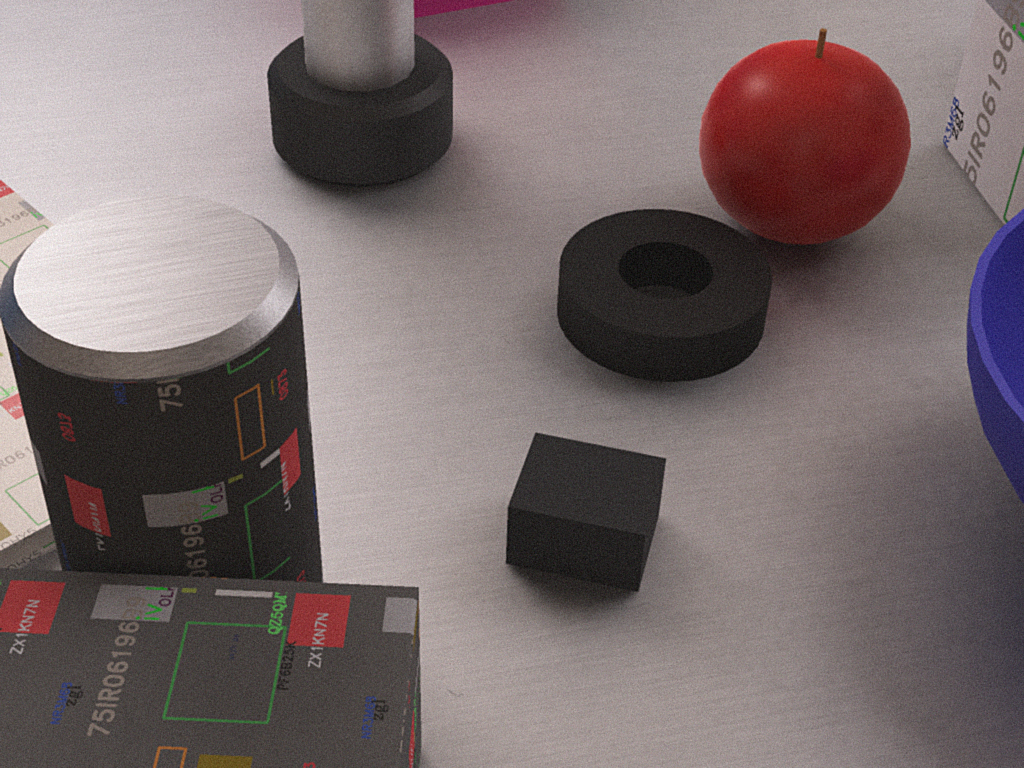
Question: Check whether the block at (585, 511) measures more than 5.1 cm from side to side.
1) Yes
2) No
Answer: 2)

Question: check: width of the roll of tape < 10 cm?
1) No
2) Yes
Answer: 2)

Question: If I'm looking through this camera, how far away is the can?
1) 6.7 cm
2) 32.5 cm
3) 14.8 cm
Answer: 2)

